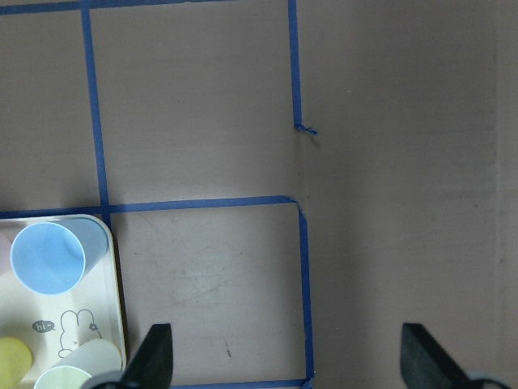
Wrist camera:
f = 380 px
By how much should the gripper move forward to bring its tips level with the blue cup at (53, 253)? (in cm) Number only.
27.1
What's the sideways correction so the jaws line up with the blue cup at (53, 253)? (in cm)
left by 25.6
